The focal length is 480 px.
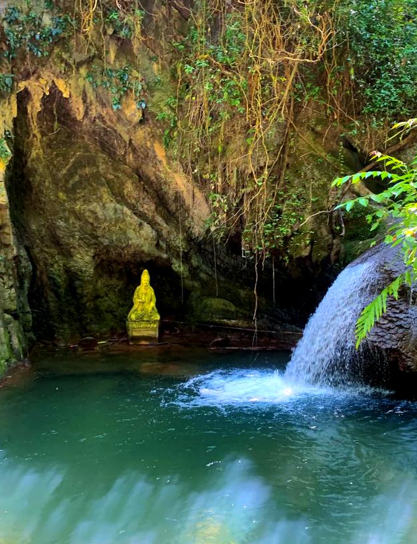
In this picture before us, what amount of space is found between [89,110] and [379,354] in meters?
5.90

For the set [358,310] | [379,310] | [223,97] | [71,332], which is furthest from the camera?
[71,332]

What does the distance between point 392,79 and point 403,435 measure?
5.28 m

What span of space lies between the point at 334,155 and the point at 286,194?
101 cm

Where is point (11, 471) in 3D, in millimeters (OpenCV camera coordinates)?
(-1721, 1744, 4316)

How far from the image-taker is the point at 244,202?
25.3 feet

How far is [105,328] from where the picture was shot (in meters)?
9.10

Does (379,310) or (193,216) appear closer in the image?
(379,310)

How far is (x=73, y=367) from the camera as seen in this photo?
7430 mm

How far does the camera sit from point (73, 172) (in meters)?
8.52

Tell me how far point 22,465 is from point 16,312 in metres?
3.57

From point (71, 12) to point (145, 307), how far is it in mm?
4905

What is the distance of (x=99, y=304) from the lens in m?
9.07

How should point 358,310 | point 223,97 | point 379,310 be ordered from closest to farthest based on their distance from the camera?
point 379,310 < point 358,310 < point 223,97

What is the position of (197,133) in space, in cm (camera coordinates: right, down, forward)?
(-17, -223, 779)

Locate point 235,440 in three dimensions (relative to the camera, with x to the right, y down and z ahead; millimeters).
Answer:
(263, 1638, 4722)

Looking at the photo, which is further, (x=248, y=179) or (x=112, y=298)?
(x=112, y=298)

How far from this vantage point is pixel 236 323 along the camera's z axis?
8.92 metres

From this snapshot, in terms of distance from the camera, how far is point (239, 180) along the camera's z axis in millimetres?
7802

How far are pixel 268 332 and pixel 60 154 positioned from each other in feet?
15.8

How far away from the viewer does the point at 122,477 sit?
4.15 m

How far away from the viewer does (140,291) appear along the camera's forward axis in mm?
8714

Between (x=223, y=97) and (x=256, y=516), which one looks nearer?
(x=256, y=516)
